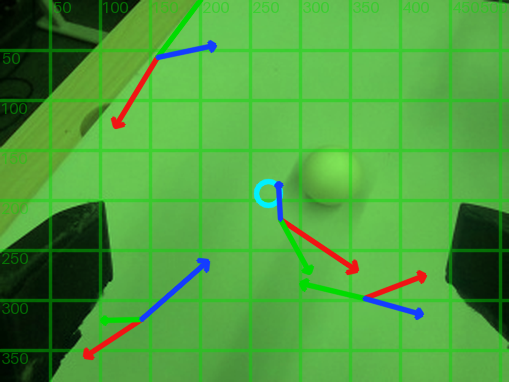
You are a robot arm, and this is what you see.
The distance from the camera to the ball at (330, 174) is 21.9 cm.
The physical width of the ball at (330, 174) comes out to 4.1 cm.
